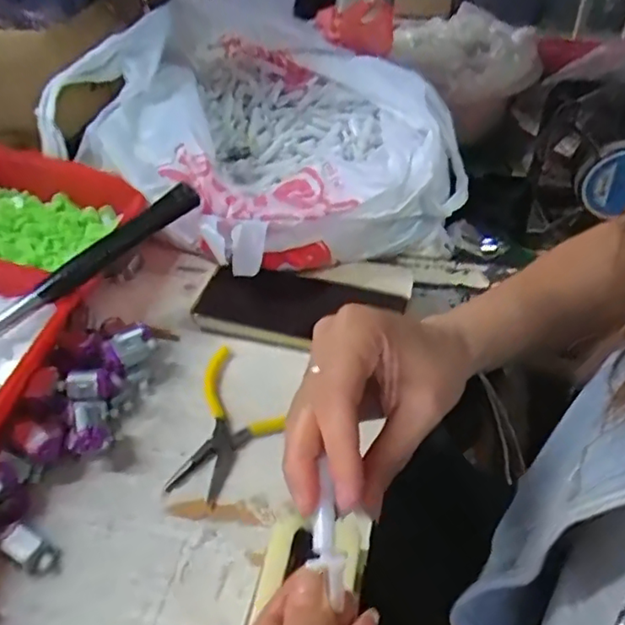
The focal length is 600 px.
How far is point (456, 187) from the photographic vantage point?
594 mm

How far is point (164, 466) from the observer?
38.5 cm

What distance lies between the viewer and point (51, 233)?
0.528 m

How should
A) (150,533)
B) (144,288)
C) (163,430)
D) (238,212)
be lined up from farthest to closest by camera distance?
1. (144,288)
2. (238,212)
3. (163,430)
4. (150,533)

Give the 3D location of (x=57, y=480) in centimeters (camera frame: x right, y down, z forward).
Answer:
(-16.1, 10.6, 38.0)

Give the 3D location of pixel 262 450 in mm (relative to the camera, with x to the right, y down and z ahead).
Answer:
(-32, 90, 389)

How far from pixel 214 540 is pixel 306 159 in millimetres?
366

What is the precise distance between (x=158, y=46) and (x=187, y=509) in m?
0.444

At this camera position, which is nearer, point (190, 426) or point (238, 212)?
point (190, 426)

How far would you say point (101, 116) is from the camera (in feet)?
1.863

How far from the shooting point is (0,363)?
40.4 cm

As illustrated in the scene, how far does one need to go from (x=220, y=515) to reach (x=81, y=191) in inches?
12.47

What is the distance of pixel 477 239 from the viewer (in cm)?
58.6

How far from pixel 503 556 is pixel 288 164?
0.401 m

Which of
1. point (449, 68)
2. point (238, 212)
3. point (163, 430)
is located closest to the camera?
point (163, 430)

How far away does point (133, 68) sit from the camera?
0.591m

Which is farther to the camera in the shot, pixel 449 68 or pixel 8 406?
pixel 449 68

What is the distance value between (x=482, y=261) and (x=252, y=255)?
23.5 centimetres

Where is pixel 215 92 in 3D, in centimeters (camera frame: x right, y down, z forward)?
(-11.0, -24.9, 69.1)

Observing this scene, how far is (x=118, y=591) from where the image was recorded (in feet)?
1.062

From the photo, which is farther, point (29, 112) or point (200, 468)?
point (29, 112)

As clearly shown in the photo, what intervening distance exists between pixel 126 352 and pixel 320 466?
0.723ft

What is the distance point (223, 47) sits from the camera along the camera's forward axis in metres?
0.730
